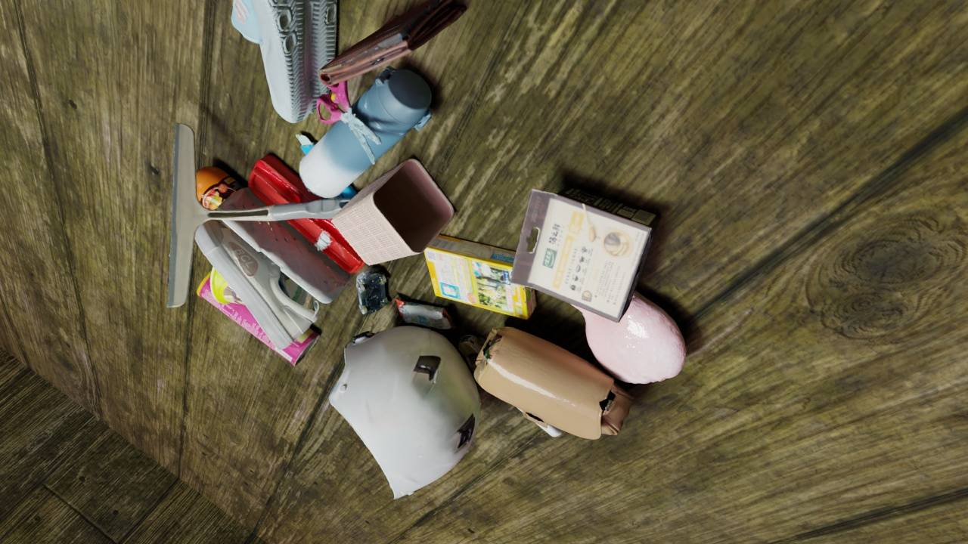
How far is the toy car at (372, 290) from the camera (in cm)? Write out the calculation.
Opposite edges: (371, 266), (371, 313)
Real size across the view ≈ 6.9 cm
Size in the image = 313 − 266 = 47 px
Focal length ≈ 690 px
Distance = focal length × real size / size in the image = 690 × 6.9 / 47 = 101.3 cm
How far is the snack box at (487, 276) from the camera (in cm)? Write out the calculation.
Opposite edges: (426, 265), (534, 291)
Real size across the view ≈ 14.0 cm
Size in the image = √((534 − 426)² + (291 − 265)²) = 111 px
Distance = focal length × real size / size in the image = 690 × 14.0 / 111 = 87.0 cm
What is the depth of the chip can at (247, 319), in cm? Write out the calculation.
Opposite edges: (206, 275), (308, 350)
Real size across the view ≈ 22.2 cm
Size in the image = √((308 − 206)² + (350 − 275)²) = 127 px
Distance = focal length × real size / size in the image = 690 × 22.2 / 127 = 120.6 cm
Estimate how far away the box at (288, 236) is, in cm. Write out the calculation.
Opposite edges: (235, 191), (345, 286)
Real size across the view ≈ 20.1 cm
Size in the image = √((345 − 235)² + (286 − 191)²) = 145 px
Distance = focal length × real size / size in the image = 690 × 20.1 / 145 = 95.6 cm
